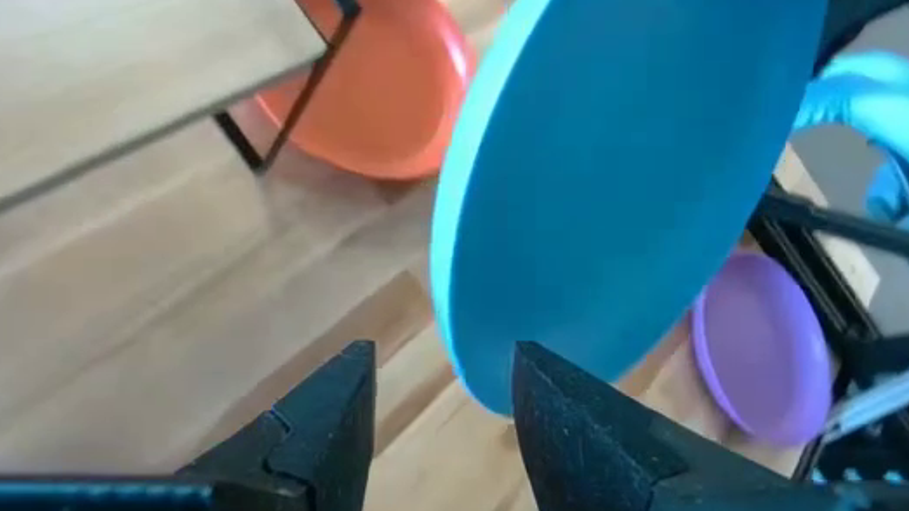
- how much sideways and how much vertical for the gripper to target the orange plate at (374,126)
Options: left by 3.1 centimeters / up by 1.0 centimeters | right by 3.1 centimeters / up by 1.0 centimeters
- left by 3.1 centimeters / up by 1.0 centimeters
- Give the sideways, vertical and forward/back distances from the fingertips to the light blue plate at (626,119).
Options: left by 6.9 centimeters / up by 3.8 centimeters / forward by 10.6 centimeters | right by 6.9 centimeters / down by 3.8 centimeters / forward by 10.6 centimeters | left by 6.9 centimeters / down by 3.8 centimeters / forward by 10.6 centimeters | right by 6.9 centimeters / up by 3.8 centimeters / forward by 10.6 centimeters
- right by 6.9 centimeters / up by 3.8 centimeters / forward by 10.6 centimeters
- How much approach distance remains between the fingertips and the orange plate at (374,126)?
Options: 35.6 centimeters | 18.5 centimeters
- 35.6 centimeters
